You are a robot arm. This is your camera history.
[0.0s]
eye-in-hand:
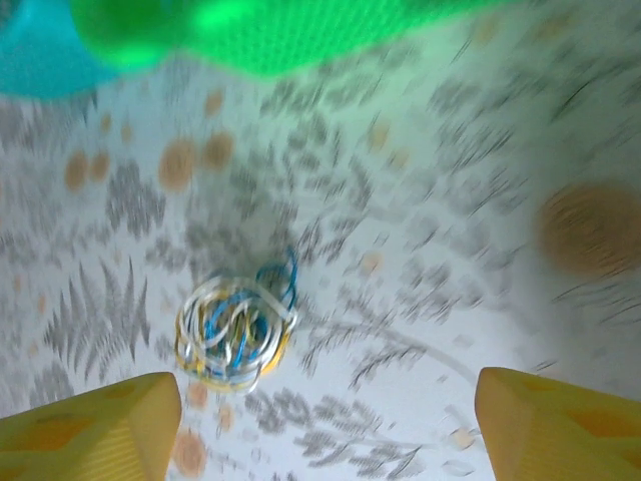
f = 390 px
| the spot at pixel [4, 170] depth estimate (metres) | 0.452 |
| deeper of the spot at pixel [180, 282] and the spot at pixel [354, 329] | spot at pixel [180, 282] |
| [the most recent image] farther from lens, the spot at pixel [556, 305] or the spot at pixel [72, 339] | spot at pixel [72, 339] |
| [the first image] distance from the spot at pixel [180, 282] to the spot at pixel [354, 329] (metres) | 0.137 |
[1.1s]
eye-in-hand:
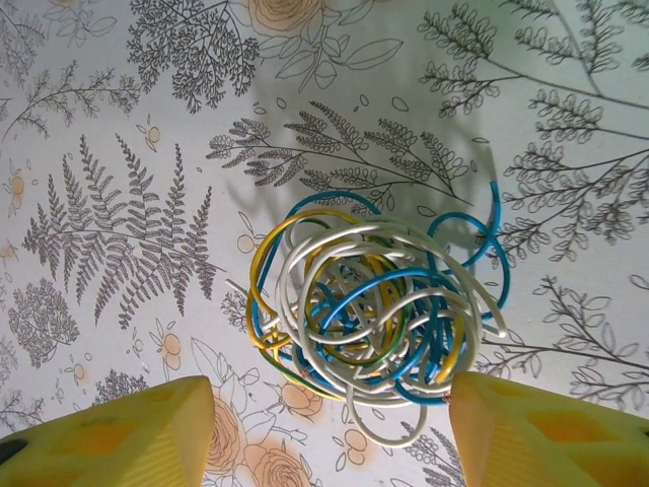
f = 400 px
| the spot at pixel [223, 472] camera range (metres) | 0.178 |
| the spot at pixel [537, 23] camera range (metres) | 0.113 |
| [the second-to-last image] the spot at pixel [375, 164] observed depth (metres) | 0.206 |
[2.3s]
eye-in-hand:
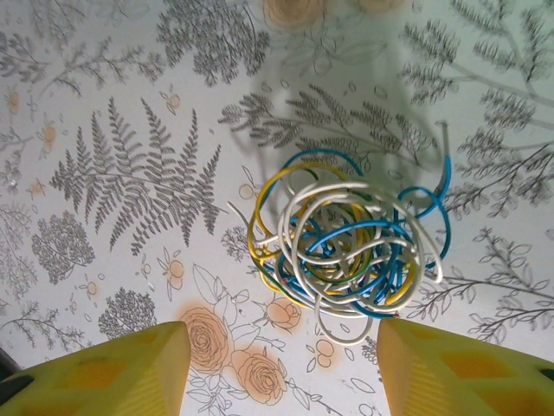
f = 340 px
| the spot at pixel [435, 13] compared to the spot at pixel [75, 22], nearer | spot at pixel [435, 13] |
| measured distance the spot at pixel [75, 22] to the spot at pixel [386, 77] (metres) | 0.227 |
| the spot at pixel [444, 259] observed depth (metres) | 0.139 |
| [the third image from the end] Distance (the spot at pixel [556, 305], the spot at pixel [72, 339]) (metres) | 0.363 |
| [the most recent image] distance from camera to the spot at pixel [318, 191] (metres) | 0.128 |
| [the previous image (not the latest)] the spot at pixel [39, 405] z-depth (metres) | 0.246 |
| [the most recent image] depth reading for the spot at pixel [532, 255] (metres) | 0.126 |
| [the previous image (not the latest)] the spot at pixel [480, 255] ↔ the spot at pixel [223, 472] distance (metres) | 0.149 |
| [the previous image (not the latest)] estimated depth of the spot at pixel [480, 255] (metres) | 0.123 |
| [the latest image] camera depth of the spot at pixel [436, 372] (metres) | 0.063 |
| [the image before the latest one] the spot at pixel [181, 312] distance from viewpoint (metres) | 0.185 |
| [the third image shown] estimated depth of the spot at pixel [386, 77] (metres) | 0.147 |
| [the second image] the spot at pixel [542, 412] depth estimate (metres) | 0.071 |
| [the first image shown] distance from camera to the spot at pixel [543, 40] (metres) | 0.171 |
